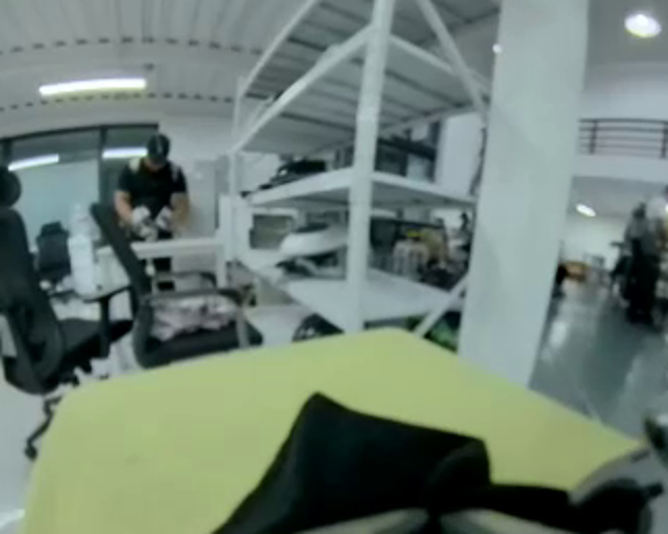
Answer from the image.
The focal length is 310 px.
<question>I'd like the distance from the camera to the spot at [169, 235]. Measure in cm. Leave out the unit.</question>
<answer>263.6</answer>
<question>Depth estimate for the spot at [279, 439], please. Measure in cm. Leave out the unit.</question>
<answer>31.6</answer>
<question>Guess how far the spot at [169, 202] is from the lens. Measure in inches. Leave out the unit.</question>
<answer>105.9</answer>
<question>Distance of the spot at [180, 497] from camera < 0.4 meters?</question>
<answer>yes</answer>
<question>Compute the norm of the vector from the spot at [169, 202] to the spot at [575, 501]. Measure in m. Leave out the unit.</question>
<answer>3.062</answer>
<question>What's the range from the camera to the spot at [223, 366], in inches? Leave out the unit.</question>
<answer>19.3</answer>
